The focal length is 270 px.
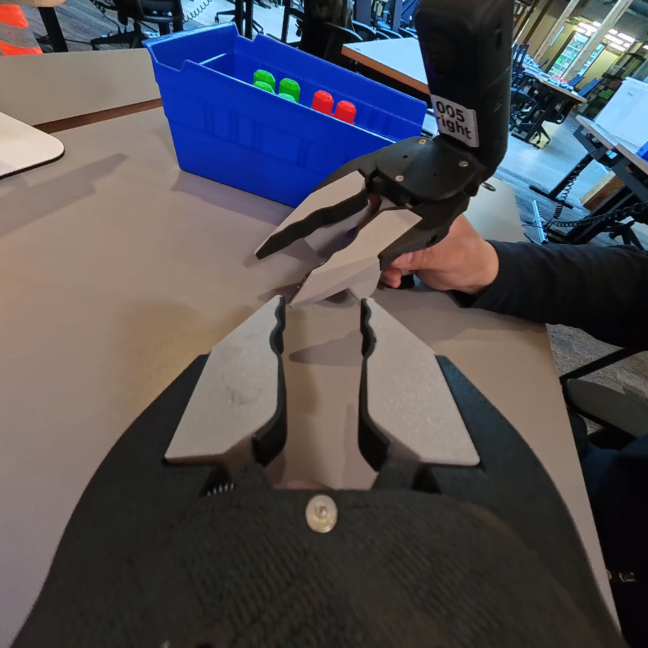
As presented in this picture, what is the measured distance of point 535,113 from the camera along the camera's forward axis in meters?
4.63

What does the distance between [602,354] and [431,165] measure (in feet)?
7.40

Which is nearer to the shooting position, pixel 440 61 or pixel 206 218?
pixel 440 61

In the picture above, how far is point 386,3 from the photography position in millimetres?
4176

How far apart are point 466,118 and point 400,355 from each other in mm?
164

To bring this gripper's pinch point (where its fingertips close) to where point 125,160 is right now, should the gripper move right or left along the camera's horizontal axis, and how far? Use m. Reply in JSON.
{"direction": "left", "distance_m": 0.212}

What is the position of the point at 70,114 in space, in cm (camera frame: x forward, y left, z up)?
(31.2, 29.1, 24.0)

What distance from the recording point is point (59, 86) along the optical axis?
341 millimetres

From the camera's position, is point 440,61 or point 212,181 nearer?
point 440,61

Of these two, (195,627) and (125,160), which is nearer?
(195,627)

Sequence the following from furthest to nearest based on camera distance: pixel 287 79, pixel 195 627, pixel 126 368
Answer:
pixel 287 79
pixel 126 368
pixel 195 627

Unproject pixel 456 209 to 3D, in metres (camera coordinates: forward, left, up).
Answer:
(0.176, -0.086, 0.074)

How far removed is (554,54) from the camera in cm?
493.5

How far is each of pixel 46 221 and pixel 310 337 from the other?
0.23 metres

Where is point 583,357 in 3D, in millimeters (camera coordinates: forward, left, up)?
(1612, -1536, -199)

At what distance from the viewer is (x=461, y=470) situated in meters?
0.06

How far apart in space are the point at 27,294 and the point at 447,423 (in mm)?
257

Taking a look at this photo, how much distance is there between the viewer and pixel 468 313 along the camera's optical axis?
0.979 feet

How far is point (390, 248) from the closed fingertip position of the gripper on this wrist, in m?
0.06

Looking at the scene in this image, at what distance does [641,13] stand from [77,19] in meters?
7.91

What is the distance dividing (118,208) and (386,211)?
0.785ft

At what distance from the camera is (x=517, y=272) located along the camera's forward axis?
27.3cm

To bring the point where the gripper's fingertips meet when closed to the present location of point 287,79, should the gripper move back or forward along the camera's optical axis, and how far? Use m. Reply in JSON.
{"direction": "forward", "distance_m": 0.189}

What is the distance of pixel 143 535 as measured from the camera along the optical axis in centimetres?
5.0

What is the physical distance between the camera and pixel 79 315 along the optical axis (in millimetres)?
182

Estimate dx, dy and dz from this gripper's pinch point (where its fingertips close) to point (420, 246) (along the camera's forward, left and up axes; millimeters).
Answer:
(21, -62, 35)

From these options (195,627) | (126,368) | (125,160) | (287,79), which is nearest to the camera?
(195,627)
